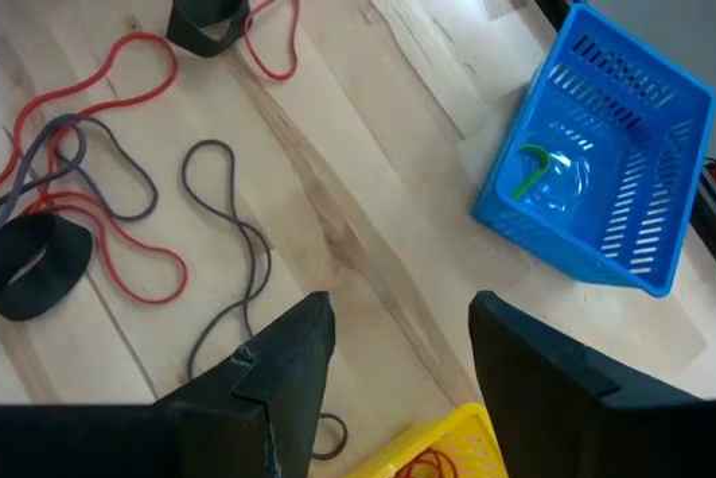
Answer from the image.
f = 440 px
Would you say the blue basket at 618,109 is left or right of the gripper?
Right for the blue basket at 618,109.
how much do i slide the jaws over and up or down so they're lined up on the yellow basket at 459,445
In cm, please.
3.4cm right and 11.4cm down, then it's aligned.
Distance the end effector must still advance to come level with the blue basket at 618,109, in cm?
Approx. 22.6cm.
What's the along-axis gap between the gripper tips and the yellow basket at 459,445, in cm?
The yellow basket at 459,445 is 6.8cm ahead.
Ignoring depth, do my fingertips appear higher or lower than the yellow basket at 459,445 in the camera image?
The fingertips are higher in the camera image.
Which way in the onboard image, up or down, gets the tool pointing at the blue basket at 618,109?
In the picture, up.
